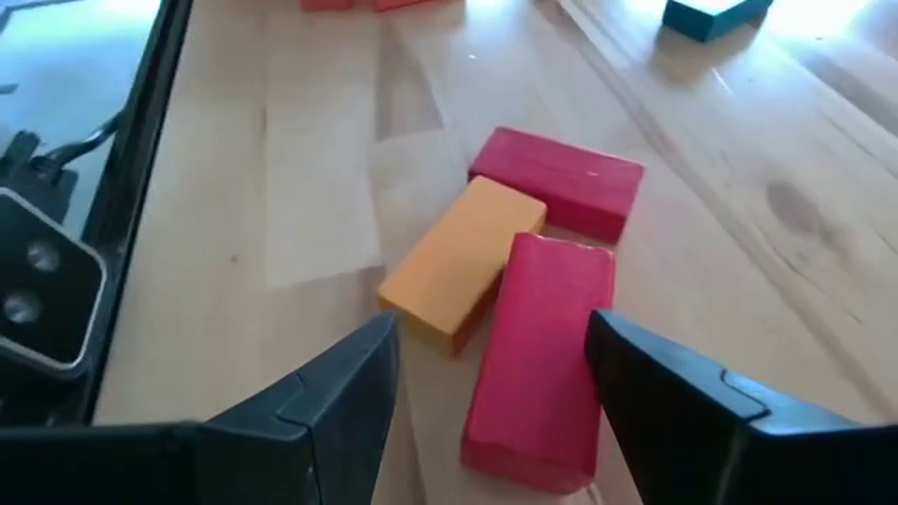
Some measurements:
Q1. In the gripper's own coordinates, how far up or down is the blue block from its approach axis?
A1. Up by 0.086 meters

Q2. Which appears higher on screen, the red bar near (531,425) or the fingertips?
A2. The fingertips

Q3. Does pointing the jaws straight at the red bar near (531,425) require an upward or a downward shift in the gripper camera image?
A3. Down

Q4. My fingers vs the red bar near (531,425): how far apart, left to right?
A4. Right by 0.005 meters

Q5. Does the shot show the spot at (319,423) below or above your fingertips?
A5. Below

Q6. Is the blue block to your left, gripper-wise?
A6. No

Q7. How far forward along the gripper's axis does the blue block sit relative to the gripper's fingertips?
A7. About 0.167 meters

